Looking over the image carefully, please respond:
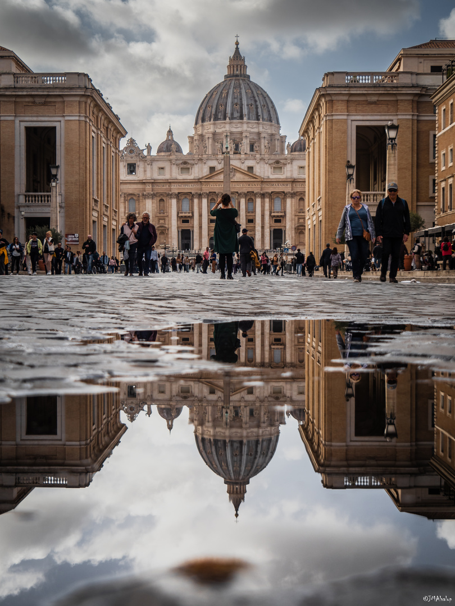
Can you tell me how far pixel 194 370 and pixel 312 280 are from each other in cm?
2127

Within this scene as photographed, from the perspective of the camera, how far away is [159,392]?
90.3 inches

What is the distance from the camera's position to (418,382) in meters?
2.43

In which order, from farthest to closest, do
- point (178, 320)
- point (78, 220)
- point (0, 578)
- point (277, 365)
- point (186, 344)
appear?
point (78, 220) > point (178, 320) > point (186, 344) > point (277, 365) > point (0, 578)

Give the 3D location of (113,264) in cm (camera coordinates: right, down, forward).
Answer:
(-739, -253, 4866)

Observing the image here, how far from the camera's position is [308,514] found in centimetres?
121

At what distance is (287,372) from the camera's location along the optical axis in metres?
2.82

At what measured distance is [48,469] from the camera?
144 centimetres

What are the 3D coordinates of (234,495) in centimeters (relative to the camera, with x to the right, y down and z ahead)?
(1, 33, 128)

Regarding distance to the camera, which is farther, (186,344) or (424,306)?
(424,306)

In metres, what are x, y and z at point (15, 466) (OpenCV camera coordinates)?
(-0.41, 0.32, 1.46)

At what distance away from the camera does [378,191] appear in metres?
52.5

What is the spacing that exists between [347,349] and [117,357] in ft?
3.44

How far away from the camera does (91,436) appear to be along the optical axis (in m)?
1.73

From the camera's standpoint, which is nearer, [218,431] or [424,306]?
[218,431]

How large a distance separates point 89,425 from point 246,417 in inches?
15.2

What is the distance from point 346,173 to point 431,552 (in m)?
45.3

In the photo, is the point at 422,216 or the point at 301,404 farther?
the point at 422,216

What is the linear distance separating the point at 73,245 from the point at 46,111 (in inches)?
335

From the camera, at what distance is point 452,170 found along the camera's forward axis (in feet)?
120

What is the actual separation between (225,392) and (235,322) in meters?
2.93

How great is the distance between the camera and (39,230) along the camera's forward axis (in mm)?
39625

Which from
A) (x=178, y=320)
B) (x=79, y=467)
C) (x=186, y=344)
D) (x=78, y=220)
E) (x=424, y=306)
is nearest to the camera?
(x=79, y=467)
